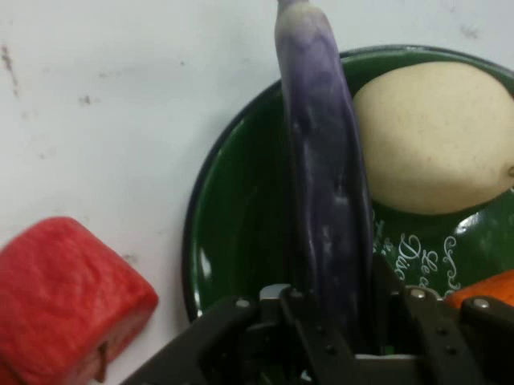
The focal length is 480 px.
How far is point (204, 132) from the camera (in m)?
0.285
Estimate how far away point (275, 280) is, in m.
0.253
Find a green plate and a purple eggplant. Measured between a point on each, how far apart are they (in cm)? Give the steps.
Green plate: pixel (238, 236), depth ≈ 25.2 cm
Purple eggplant: pixel (332, 202), depth ≈ 16.4 cm
Offset across the image ≈ 4.1 cm
Depth offset = 25.2 - 16.4 = 8.8 cm
Total distance = √(offset across the image² + depth offset²) = √(4.1² + 8.8²) = 9.7 cm
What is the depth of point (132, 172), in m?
0.278
